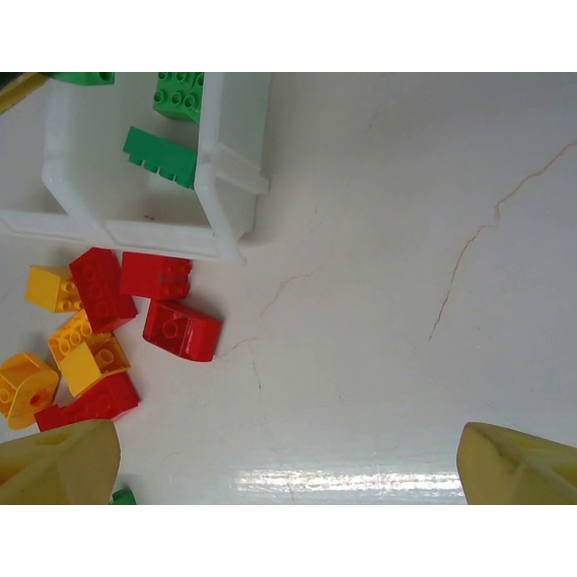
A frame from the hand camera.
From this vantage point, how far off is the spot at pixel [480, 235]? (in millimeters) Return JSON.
{"result_mm": 233}

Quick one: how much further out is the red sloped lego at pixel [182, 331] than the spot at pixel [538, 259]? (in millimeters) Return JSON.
{"result_mm": 67}

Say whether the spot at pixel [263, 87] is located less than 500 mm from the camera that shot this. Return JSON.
{"result": true}

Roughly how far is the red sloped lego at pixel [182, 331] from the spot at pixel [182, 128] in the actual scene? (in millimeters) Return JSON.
{"result_mm": 156}

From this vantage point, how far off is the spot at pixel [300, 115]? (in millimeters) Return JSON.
{"result_mm": 274}

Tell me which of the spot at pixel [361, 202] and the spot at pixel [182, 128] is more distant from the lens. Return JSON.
{"result": "spot at pixel [182, 128]"}

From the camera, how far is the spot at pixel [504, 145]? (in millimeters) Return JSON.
{"result_mm": 228}

